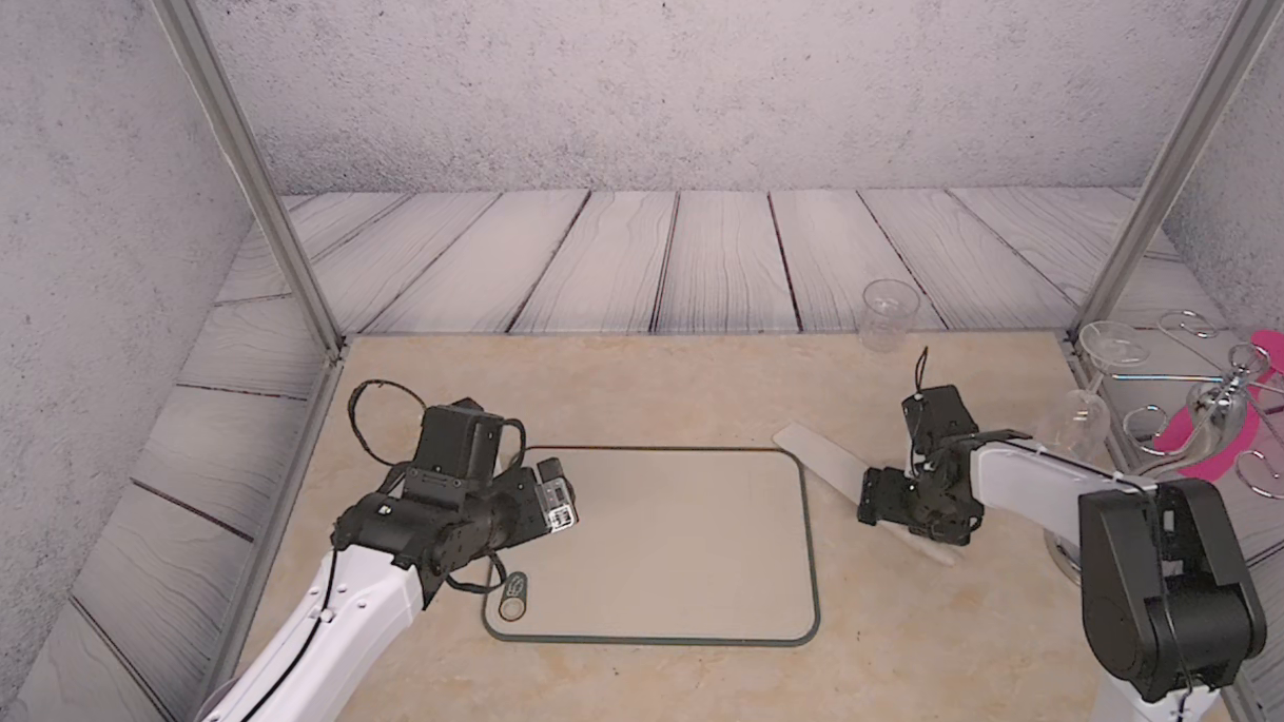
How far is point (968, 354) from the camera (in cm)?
122.1
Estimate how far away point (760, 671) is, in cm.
89.6
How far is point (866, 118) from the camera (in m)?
1.006
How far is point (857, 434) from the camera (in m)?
1.115
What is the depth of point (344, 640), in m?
0.491
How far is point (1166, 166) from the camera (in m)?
1.030
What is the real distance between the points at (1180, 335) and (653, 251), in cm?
65.8
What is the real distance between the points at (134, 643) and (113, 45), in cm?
60.9
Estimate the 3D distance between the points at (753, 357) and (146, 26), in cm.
85.3
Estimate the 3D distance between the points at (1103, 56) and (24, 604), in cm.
124.0
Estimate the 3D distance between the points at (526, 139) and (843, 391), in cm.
56.7
